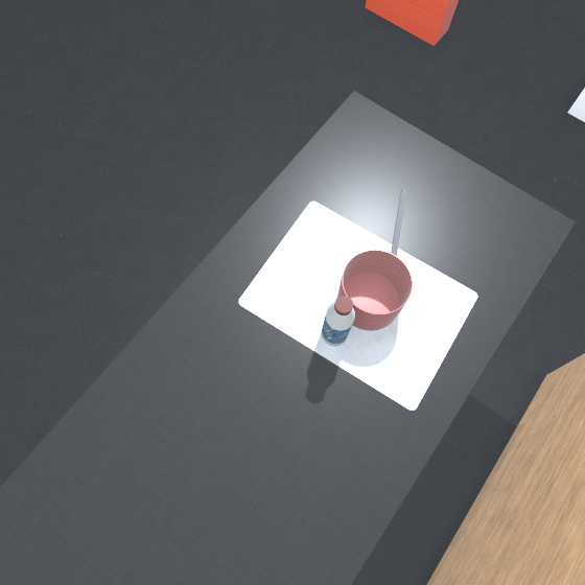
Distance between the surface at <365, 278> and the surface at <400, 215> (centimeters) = 16.2
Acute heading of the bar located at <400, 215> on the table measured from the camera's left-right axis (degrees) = 78
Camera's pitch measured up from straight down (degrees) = 23
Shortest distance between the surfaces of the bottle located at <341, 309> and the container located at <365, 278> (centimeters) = 0.8
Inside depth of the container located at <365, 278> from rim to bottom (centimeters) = 8.9
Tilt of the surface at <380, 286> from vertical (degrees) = 90
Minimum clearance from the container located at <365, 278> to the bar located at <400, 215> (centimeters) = 2.0
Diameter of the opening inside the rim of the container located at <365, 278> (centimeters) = 12.2
